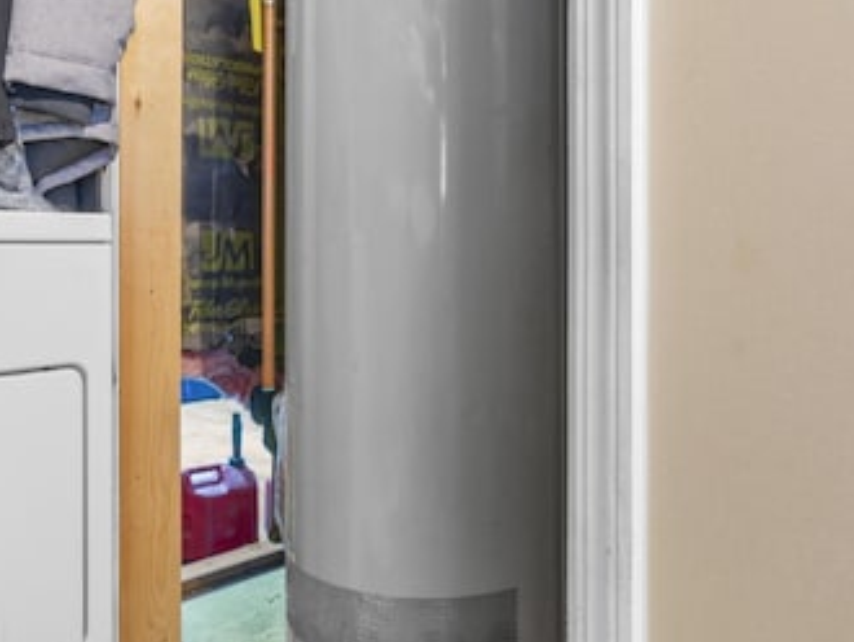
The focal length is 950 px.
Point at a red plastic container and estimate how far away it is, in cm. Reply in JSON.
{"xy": [216, 508], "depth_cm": 205.6}
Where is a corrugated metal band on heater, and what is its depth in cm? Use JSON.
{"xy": [405, 630], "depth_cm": 136.3}
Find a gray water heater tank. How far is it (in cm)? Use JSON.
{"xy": [425, 298], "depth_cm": 136.7}
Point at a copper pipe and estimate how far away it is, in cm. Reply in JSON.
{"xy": [270, 161], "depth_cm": 183.0}
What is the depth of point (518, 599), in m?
1.391
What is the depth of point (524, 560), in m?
1.392
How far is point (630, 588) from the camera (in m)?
0.830
